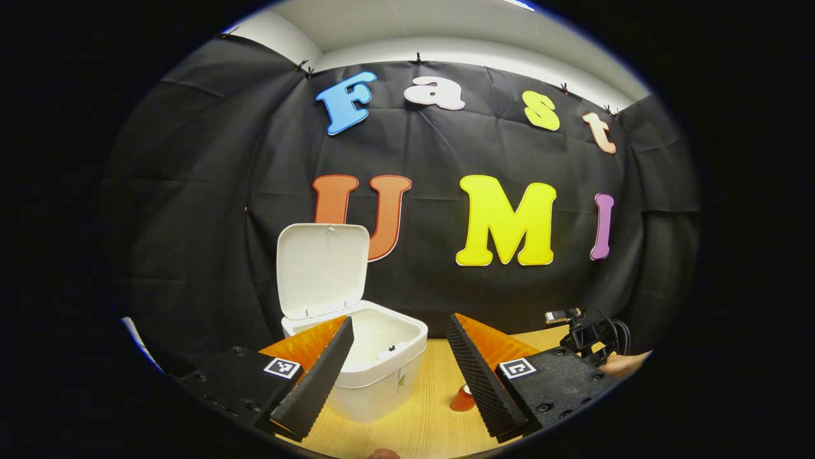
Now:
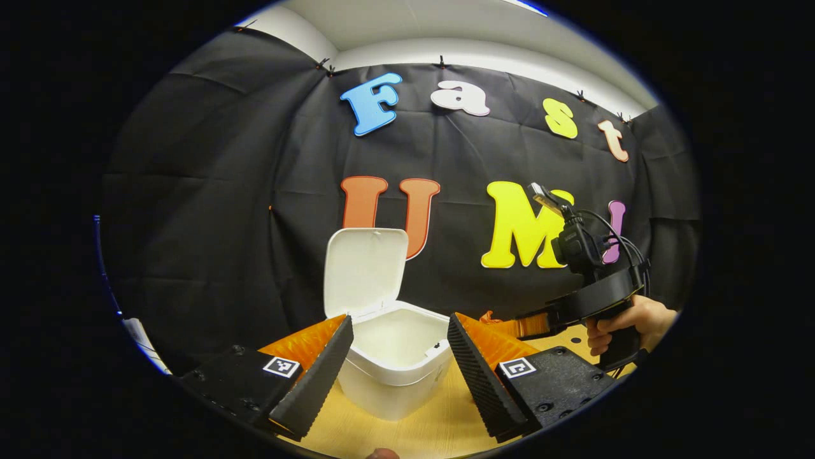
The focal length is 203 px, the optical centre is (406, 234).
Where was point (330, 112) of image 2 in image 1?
[306, 113]
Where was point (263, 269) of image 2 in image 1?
[241, 270]
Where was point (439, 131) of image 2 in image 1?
[412, 126]
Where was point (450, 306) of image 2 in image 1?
[425, 307]
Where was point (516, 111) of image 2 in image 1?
[493, 104]
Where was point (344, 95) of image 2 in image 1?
[319, 96]
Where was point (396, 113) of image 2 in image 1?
[368, 110]
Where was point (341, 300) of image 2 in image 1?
[298, 300]
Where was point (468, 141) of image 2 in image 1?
[441, 135]
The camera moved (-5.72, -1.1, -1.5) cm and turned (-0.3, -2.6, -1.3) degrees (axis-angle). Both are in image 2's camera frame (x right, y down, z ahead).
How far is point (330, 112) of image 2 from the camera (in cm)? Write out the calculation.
Same point in image 1: (306, 113)
Lens distortion: too large to triangulate
Estimated depth ≈ 61.1 cm
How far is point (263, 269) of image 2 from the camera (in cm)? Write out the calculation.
Same point in image 1: (241, 270)
Lens distortion: too large to triangulate
Estimated depth ≈ 55.0 cm
